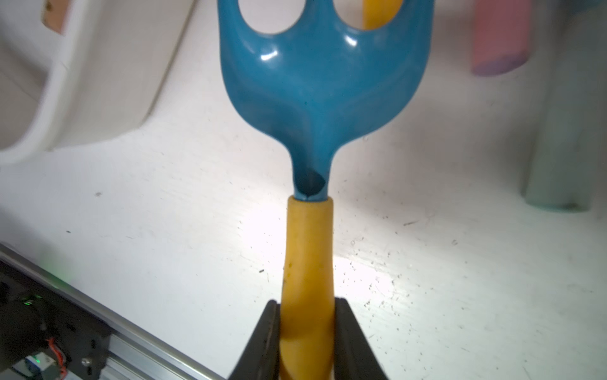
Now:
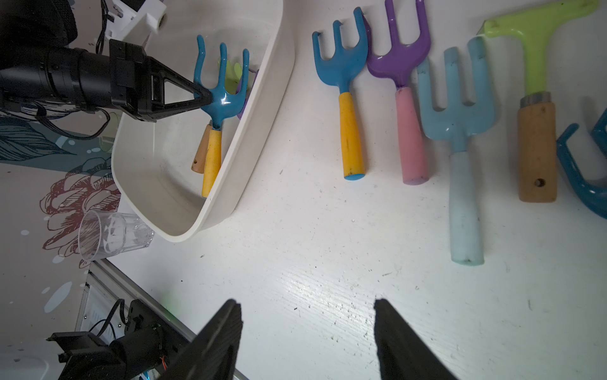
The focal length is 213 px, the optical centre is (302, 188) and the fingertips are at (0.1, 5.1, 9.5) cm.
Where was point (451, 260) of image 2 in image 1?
[527, 203]
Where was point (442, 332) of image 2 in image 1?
[479, 300]
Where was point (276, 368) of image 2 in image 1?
[231, 344]
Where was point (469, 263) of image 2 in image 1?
[568, 210]
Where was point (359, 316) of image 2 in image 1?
[360, 281]
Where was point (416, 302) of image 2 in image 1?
[450, 262]
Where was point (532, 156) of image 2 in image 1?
out of view
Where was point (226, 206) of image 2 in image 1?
[124, 105]
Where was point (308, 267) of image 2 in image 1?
[283, 212]
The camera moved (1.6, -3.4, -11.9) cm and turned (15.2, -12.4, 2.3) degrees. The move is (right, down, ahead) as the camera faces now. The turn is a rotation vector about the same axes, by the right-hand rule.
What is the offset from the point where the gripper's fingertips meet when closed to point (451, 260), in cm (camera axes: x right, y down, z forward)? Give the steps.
Match in image 1: (527, 203)
Lens distortion: small
With the camera's turn undone = (527, 203) rotated by (-15.2, 12.4, -2.3) degrees = (680, 264)
Shift in x = 680 - 451 = 229 px
Pixels from centre = 680 - 302 = 378 px
Depth = (focal length * move right - pixels from centre * move ahead) / shift = (213 * 1.6 - 378 * (-11.9)) / 229 = (340.8 - (-4498.2)) / 229 = 4839 / 229 = 21.1 cm
Right of the camera: about 14.8 cm
Down from the camera: about 6.6 cm
From the fingertips = (right, down, depth) - fingertips = (14.8, 6.6, 21.1) - (0.1, 5.1, 9.5) = (14.7, 1.5, 11.6) cm
If I closed now, would that point be between the fingertips? no
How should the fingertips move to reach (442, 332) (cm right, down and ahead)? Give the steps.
Match in image 1: (479, 300)
Lens distortion: small
With the camera's turn undone = (479, 300) rotated by (-15.2, 12.4, -2.3) degrees = (651, 426)
Shift in x = 651 - 442 = 209 px
Pixels from centre = 651 - 302 = 349 px
Depth = (focal length * move right - pixels from centre * move ahead) / shift = (213 * 1.6 - 349 * (-11.9)) / 209 = (340.8 - (-4153.1)) / 209 = 4493.9 / 209 = 21.5 cm
Right of the camera: about 14.1 cm
Down from the camera: about 13.5 cm
From the fingertips = (right, down, depth) - fingertips = (14.1, 13.5, 21.5) - (0.1, 5.1, 9.5) = (14.0, 8.4, 12.0) cm
If I closed now, would that point be between the fingertips? no
